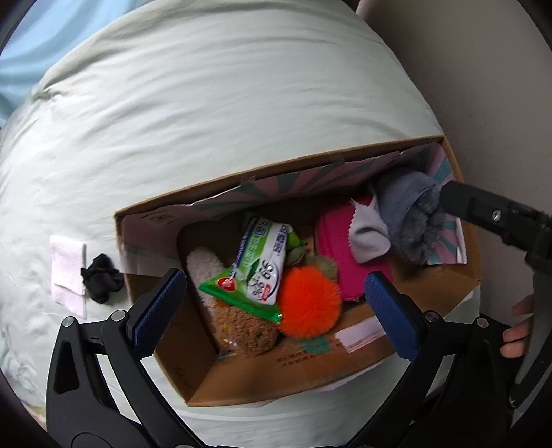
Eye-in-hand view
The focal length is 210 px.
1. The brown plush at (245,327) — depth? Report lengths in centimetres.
18 cm
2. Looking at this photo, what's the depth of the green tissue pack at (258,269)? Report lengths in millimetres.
179 mm
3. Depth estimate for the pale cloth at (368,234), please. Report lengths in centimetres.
17 cm
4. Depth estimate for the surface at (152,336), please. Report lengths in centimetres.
7 cm
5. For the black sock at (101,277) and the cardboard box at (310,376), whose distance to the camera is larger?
the black sock
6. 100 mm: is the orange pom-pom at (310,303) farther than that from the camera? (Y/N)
Y
